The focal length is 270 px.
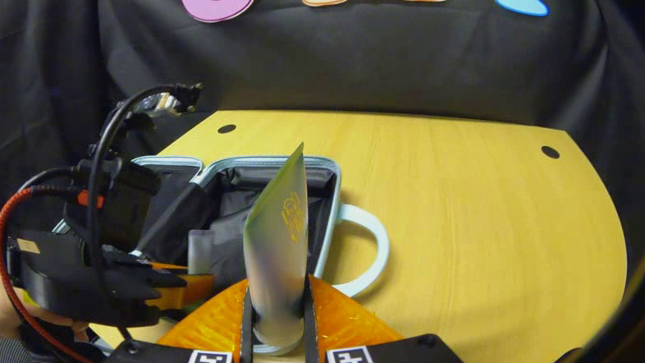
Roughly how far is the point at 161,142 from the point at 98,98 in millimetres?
329

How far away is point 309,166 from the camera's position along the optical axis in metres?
0.423

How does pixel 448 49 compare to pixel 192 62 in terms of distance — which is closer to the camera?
pixel 448 49

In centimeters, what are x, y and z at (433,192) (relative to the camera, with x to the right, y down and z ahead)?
(20.1, 2.5, 44.4)

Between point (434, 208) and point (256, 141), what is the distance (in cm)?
45.5

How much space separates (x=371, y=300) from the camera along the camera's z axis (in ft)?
0.975

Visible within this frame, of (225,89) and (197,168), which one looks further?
(225,89)

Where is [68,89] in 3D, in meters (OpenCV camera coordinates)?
(-0.788, -0.323, 0.484)

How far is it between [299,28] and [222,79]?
0.288m

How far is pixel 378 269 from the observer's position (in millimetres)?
281

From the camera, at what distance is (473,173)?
0.474 m

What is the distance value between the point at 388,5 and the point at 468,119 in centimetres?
40.7

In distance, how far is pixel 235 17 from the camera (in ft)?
1.774

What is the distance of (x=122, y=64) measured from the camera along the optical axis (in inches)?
26.00

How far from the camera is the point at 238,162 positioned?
17.34 inches

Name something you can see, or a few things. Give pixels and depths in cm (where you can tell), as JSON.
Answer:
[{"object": "white carry handle", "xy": [369, 258], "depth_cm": 35.3}, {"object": "silvery-green tube", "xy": [277, 244], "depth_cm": 9.9}, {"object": "suitcase", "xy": [330, 191]}, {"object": "yellow wooden table", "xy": [491, 232], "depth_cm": 35.4}]

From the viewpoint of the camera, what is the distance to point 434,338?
7.5cm

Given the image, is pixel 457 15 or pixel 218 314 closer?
pixel 218 314
